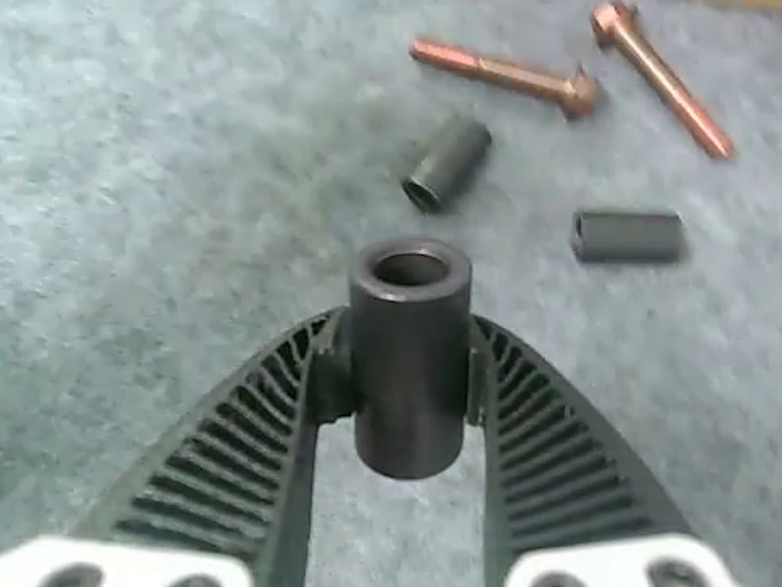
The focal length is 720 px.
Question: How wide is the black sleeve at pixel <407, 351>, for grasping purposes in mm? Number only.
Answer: 19

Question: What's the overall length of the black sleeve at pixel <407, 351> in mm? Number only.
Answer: 42

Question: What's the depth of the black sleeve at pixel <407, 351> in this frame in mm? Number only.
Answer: 111

